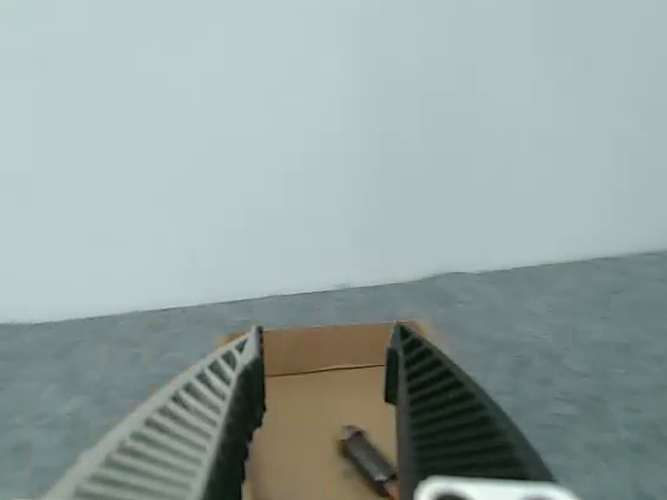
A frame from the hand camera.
the spot at pixel x=36, y=131 depth estimate (cm)	37.7
larger camera distance the spot at pixel x=129, y=178 or the spot at pixel x=483, y=225	spot at pixel x=483, y=225
measured depth of the spot at pixel x=411, y=51 (cm)	45.0
the spot at pixel x=538, y=390 depth from viewpoint (cm)	39.7
3D distance between the spot at pixel x=411, y=51 and the spot at pixel x=538, y=390 (cm)	28.3
depth at the spot at pixel x=362, y=43 (cm)	43.4
